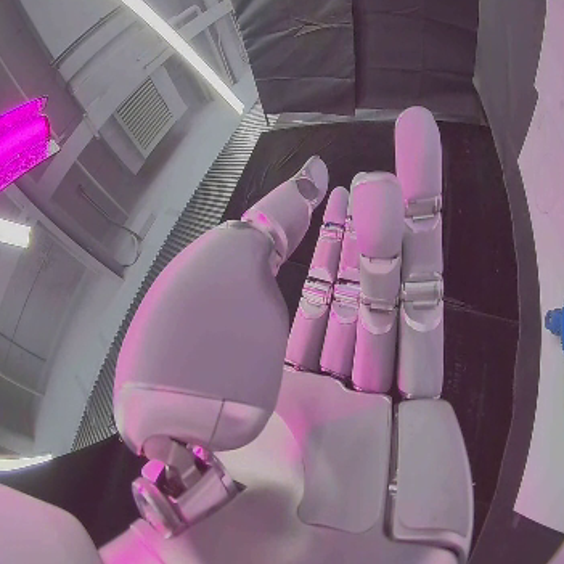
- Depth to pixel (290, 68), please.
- Roughly 95 centimetres.
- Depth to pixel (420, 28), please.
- Roughly 62 centimetres.
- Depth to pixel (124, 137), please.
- Roughly 146 centimetres.
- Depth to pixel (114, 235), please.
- Roughly 169 centimetres.
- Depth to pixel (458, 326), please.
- Roughly 64 centimetres.
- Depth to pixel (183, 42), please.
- Roughly 101 centimetres.
